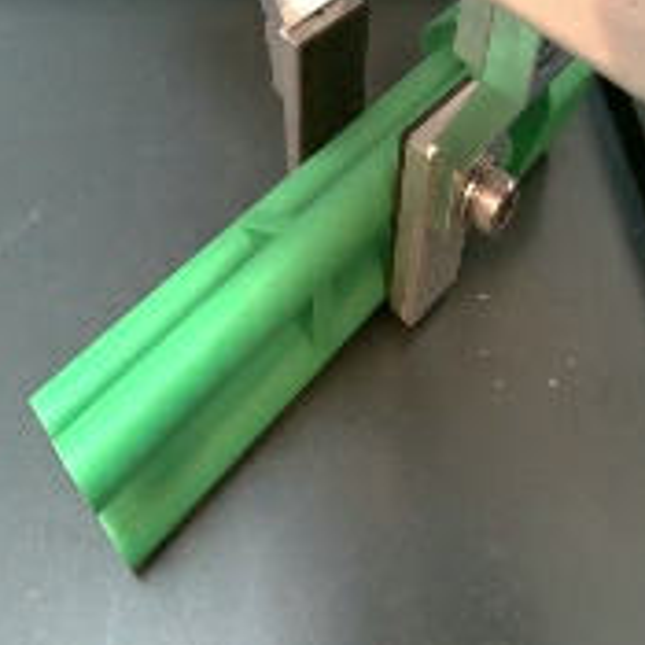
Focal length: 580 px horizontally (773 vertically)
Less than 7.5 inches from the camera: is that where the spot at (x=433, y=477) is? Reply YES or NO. YES.
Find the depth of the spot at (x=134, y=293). Approx. 5.8 inches.
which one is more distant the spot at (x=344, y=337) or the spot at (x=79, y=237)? The spot at (x=79, y=237).
